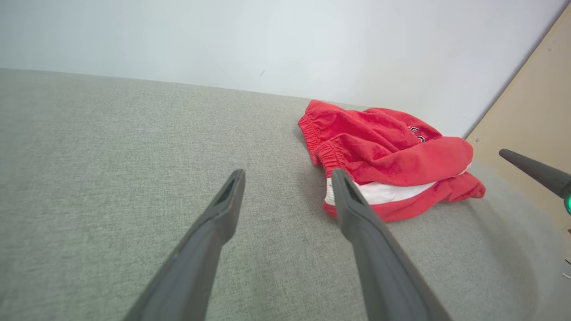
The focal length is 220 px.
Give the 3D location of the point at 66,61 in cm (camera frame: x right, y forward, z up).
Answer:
(-42.5, 40.5, 18.4)

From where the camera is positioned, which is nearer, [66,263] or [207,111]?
[66,263]

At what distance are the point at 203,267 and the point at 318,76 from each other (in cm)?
66.3

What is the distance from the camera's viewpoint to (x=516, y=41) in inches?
32.99

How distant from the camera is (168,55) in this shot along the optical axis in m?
0.472

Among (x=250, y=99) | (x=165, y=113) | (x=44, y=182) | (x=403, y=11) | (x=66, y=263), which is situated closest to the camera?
(x=66, y=263)

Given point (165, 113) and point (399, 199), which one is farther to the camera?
point (165, 113)

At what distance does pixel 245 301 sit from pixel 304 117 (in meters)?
0.213

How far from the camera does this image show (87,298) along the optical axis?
10.8cm

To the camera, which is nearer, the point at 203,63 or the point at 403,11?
the point at 203,63

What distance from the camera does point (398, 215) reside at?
221 millimetres

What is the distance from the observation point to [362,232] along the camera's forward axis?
0.071 metres

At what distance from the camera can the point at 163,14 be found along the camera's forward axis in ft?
1.405

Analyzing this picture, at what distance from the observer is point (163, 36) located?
17.70 inches

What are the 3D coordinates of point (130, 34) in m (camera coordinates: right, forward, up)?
(-0.306, 0.424, 0.243)

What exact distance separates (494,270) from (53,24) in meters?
0.754

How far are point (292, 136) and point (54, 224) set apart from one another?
23.4 centimetres

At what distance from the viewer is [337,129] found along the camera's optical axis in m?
0.279

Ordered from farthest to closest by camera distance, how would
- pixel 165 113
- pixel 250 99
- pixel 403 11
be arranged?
pixel 403 11 > pixel 250 99 > pixel 165 113

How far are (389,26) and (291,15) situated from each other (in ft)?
1.031

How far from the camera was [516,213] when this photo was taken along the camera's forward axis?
1.096ft

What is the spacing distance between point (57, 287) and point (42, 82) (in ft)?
0.868

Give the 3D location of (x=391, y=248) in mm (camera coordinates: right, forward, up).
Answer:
(32, 63, -27)
